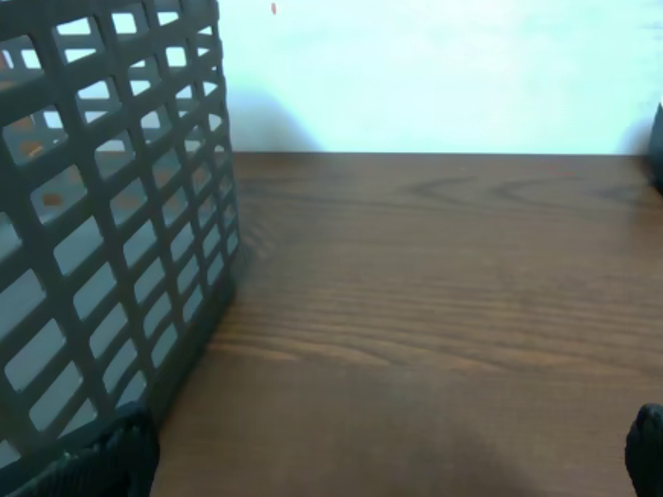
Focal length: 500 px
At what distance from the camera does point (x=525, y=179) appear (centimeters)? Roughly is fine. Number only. 53
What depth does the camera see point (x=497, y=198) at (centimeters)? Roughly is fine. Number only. 50
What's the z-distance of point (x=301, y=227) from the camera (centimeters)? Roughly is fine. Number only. 49
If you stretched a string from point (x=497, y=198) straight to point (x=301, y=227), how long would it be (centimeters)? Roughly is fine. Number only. 21
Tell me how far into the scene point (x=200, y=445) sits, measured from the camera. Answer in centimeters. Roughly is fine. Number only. 29
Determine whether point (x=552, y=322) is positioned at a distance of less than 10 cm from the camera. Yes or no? No.
